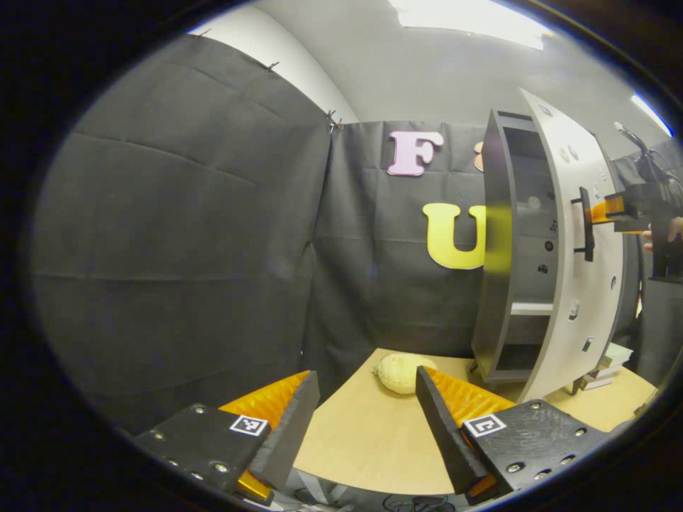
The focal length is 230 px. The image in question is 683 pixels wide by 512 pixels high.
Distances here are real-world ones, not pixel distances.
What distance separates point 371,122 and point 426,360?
153.2 cm

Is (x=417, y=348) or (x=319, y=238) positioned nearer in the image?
(x=417, y=348)

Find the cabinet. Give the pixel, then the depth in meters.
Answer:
(500, 242), 0.568 meters

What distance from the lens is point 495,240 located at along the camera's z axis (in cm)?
62.9

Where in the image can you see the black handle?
[587, 223]

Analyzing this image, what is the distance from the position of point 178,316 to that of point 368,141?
1.367m

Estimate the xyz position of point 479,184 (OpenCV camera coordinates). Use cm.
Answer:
(70.4, -42.8, 96.5)

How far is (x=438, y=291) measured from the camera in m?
0.937

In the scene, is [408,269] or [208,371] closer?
[208,371]

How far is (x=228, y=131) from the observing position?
659 millimetres

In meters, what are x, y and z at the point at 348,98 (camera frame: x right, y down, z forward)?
(0.014, -2.435, 2.403)

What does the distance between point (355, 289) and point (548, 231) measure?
3.056 ft

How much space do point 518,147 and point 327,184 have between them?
979 mm

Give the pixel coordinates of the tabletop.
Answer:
[368,441]

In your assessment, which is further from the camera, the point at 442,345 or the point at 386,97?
the point at 386,97

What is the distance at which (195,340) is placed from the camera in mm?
574

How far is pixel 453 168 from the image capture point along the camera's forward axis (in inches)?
40.68

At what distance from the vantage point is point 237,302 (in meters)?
0.747

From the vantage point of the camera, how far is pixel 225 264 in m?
0.713

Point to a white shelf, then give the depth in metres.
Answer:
[531, 308], 0.431 metres

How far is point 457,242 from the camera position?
0.935 metres
